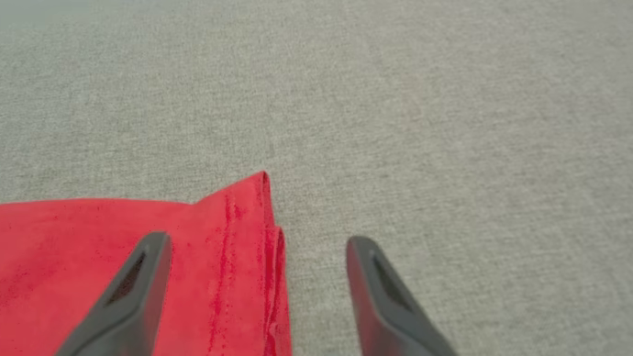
Prompt: Between the surface at (302, 237) and the surface at (564, 144), what's closest to the camera?
Response: The surface at (302, 237).

Prompt: Now find how far the surface at (491, 33) is from the surface at (61, 43). Use mm.
Response: ~267 millimeters.

Prompt: For my depth test, please say which of the surface at (211, 297) and the surface at (61, 43) is the farther object.
Response: The surface at (61, 43).

Prompt: what depth is the surface at (491, 33) at
Use mm.
Response: ~269 millimeters.

Prompt: So how far away from us is the surface at (233, 17) in this picture (mm)?
Response: ~301 millimeters.

Prompt: What's the z-distance of the surface at (510, 283) from the camera (mm)?
Response: ~156 millimeters.

